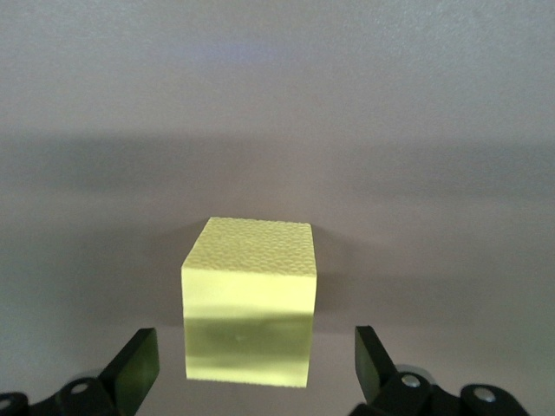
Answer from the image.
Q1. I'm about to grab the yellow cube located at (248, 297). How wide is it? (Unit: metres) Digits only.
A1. 0.054

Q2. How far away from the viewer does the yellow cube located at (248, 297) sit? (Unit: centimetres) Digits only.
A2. 13.3

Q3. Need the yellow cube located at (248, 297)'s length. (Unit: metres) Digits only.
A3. 0.080

